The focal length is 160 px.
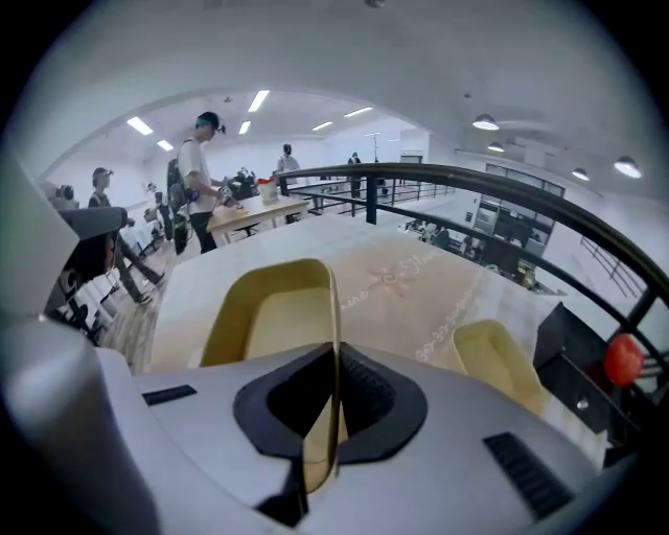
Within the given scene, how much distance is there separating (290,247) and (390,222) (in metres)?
3.337

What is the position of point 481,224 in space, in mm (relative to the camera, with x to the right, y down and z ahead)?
(5990, -1740, 5121)

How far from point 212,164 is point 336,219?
6.228 m

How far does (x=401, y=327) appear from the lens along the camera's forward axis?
250mm

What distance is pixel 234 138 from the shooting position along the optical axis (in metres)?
3.996

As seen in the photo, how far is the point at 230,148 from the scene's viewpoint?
13.411 feet

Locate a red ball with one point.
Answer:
[626,358]

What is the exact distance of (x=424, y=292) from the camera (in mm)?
316

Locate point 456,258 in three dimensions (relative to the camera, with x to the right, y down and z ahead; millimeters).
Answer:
(363, -22, 418)

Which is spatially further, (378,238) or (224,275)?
(378,238)

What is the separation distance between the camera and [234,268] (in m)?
0.433

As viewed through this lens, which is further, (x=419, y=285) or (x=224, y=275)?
(x=224, y=275)

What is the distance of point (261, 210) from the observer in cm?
112.1

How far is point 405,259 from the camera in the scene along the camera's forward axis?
425 mm

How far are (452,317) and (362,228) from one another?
473mm

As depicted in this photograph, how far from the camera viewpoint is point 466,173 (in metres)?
0.438

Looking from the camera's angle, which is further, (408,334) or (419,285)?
(419,285)

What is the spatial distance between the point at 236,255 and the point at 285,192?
1.600 metres
